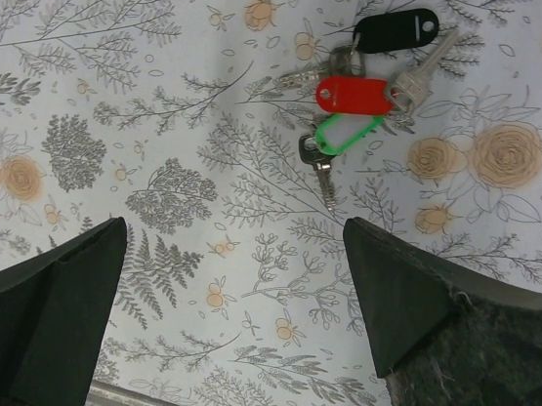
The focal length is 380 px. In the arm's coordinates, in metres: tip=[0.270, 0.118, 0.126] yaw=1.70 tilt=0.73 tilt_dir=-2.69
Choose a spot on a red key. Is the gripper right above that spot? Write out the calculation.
Red key: pixel (342, 94)
Where the gripper would land: (285, 171)
Gap right in the picture ~ 0.036 m
Gap up in the picture ~ 0.052 m
Picture right, in the arm's axes = (cos(yaw), sin(yaw)) = (cos(1.70), sin(1.70)) = (-0.129, 0.992)
Picture up, in the arm's axes = (-sin(yaw), cos(yaw)) = (-0.992, -0.129)
Move = gap right * picture right + gap up * picture up = 0.036 * (-0.129, 0.992) + 0.052 * (-0.992, -0.129) = (-0.056, 0.029) m
New position = tip + move = (0.270, 0.118) + (-0.056, 0.029) = (0.214, 0.147) m
Length of the move = sqrt((-0.056)**2 + 0.029**2) = 0.063 m
Lined up (within 0.02 m)? 0.063 >= 0.02, so no
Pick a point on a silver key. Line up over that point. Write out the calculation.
Silver key: pixel (406, 89)
Where the gripper would land: (285, 171)
Gap right in the picture ~ 0.074 m
Gap up in the picture ~ 0.054 m
Picture right, in the arm's axes = (cos(yaw), sin(yaw)) = (cos(1.70), sin(1.70)) = (-0.129, 0.992)
Picture up, in the arm's axes = (-sin(yaw), cos(yaw)) = (-0.992, -0.129)
Move = gap right * picture right + gap up * picture up = 0.074 * (-0.129, 0.992) + 0.054 * (-0.992, -0.129) = (-0.063, 0.066) m
New position = tip + move = (0.270, 0.118) + (-0.063, 0.066) = (0.207, 0.184) m
Length of the move = sqrt((-0.063)**2 + 0.066**2) = 0.091 m
Lined up to begin with (within 0.02 m)? 0.091 >= 0.02, so no
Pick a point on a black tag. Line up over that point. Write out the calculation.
Black tag: pixel (406, 29)
Where the gripper would land: (285, 171)
Gap right in the picture ~ 0.071 m
Gap up in the picture ~ 0.089 m
Picture right, in the arm's axes = (cos(yaw), sin(yaw)) = (cos(1.70), sin(1.70)) = (-0.129, 0.992)
Picture up, in the arm's axes = (-sin(yaw), cos(yaw)) = (-0.992, -0.129)
Move = gap right * picture right + gap up * picture up = 0.071 * (-0.129, 0.992) + 0.089 * (-0.992, -0.129) = (-0.097, 0.059) m
New position = tip + move = (0.270, 0.118) + (-0.097, 0.059) = (0.173, 0.177) m
Length of the move = sqrt((-0.097)**2 + 0.059**2) = 0.114 m
Lined up to begin with (within 0.02 m)? 0.114 >= 0.02, so no
